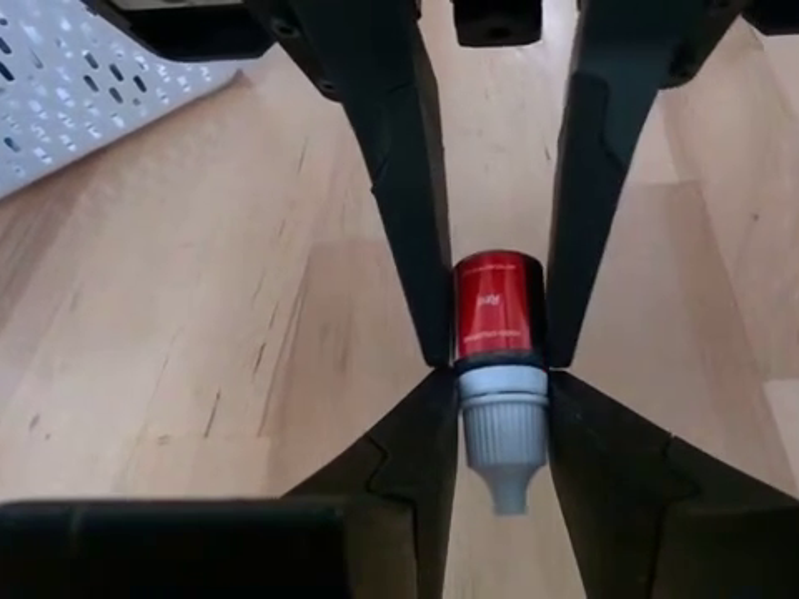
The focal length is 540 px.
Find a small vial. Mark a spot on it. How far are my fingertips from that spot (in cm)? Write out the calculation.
Where the fingertips would meet: pixel (503, 398), depth ~ 11.0 cm
Small vial: pixel (503, 381), depth ~ 9.6 cm
Forward = object depth - fingertip depth = 9.6 - 11.0 = -1.4 cm
Right of the fingertips ~ -0.1 cm
Down from the fingertips ~ -0.5 cm
Total distance = sqrt(forward**2 + right**2 + down**2) = sqrt((-1.4)**2 + (-0.1)**2 + (-0.5)**2) = 1.5 cm
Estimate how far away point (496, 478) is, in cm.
9.5
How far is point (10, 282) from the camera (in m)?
0.203
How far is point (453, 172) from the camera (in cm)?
21.0
